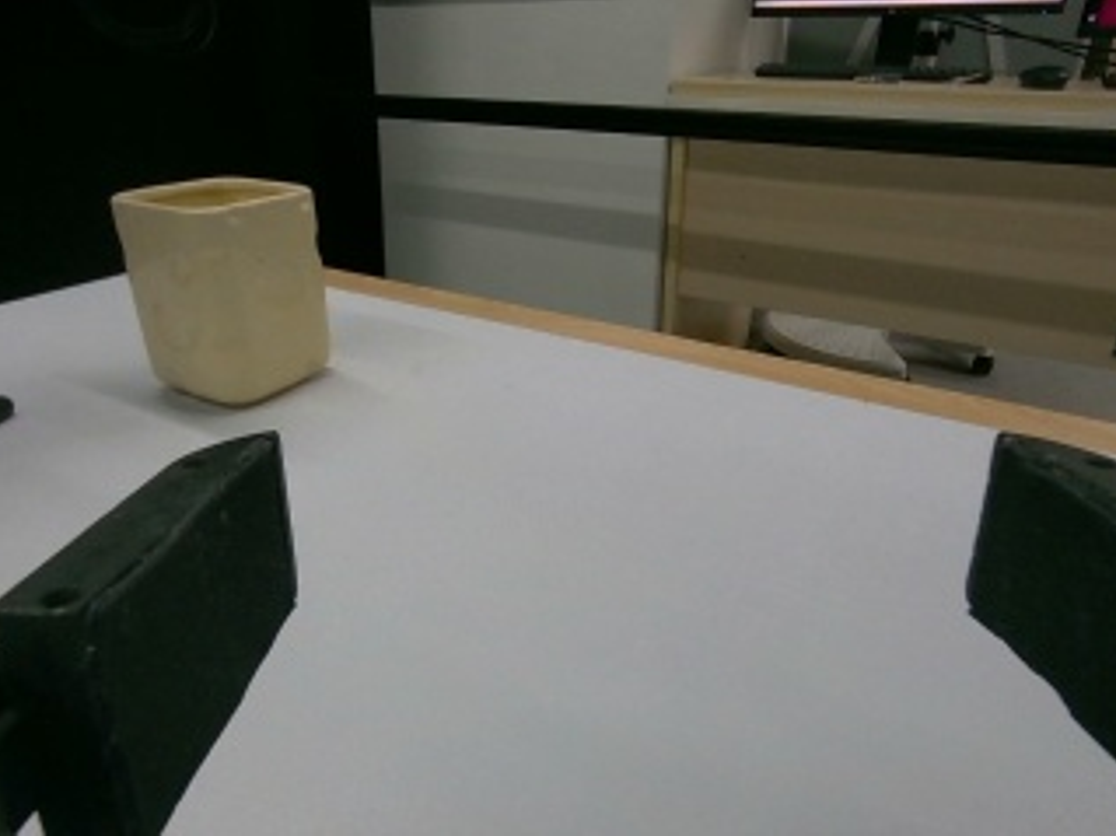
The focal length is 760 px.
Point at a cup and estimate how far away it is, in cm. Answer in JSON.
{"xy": [215, 232], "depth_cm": 36.9}
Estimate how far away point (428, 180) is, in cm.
176.8
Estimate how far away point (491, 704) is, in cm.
23.0
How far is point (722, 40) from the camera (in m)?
1.60
